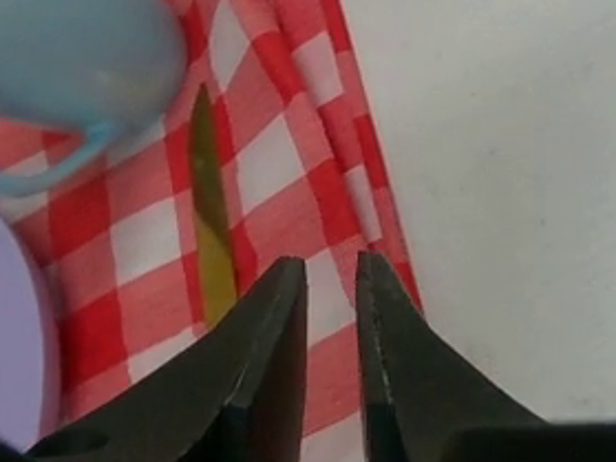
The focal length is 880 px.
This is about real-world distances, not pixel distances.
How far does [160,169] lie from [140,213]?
0.061 ft

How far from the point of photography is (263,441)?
0.095 metres

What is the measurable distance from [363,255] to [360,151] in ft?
0.520

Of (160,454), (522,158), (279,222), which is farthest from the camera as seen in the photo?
(279,222)

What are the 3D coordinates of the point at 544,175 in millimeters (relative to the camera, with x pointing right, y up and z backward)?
(73, 17, -266)

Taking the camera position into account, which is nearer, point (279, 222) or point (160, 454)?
point (160, 454)

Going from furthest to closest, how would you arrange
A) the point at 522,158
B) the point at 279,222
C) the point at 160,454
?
the point at 279,222 > the point at 522,158 > the point at 160,454

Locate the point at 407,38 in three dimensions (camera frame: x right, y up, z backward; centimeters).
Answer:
(3.5, 6.8, -30.4)

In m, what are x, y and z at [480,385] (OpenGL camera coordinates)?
(0.018, -0.016, -0.091)

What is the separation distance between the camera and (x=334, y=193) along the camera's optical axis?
28.8 centimetres

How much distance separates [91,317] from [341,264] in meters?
0.113

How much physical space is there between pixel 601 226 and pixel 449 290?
0.051 metres

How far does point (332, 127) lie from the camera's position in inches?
11.90

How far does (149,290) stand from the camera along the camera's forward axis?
12.90 inches

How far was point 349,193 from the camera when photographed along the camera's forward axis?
0.292 metres

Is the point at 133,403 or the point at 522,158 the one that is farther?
the point at 522,158

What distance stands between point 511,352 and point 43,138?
9.06 inches

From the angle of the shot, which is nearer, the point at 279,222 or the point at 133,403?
the point at 133,403

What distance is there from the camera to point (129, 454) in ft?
0.237

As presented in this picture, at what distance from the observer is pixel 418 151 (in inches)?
11.50

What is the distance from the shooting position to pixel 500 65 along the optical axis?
283 mm

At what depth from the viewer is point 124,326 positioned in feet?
1.085
